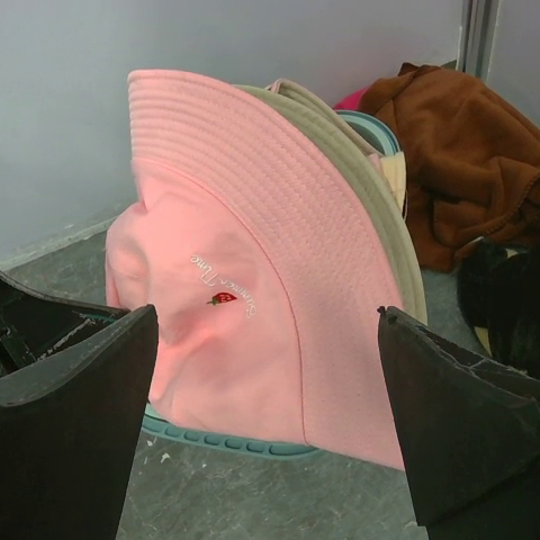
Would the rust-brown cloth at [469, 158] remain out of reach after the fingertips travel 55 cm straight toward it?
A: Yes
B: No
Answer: B
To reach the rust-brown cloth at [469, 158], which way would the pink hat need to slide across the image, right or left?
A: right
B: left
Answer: A
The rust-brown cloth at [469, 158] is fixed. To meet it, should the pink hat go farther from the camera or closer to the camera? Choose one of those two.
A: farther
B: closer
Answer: A
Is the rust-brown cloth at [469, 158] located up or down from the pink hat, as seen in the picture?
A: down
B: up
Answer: B
